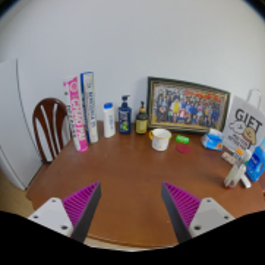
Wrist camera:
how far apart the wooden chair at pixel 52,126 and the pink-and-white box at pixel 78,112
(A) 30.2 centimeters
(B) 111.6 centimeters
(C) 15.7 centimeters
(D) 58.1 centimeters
D

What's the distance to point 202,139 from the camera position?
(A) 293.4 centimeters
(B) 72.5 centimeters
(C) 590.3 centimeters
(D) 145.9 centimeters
B

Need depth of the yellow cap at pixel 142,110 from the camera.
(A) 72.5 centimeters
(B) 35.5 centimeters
A

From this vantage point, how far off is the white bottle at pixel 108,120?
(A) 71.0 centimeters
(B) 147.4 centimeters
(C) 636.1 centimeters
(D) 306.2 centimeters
A

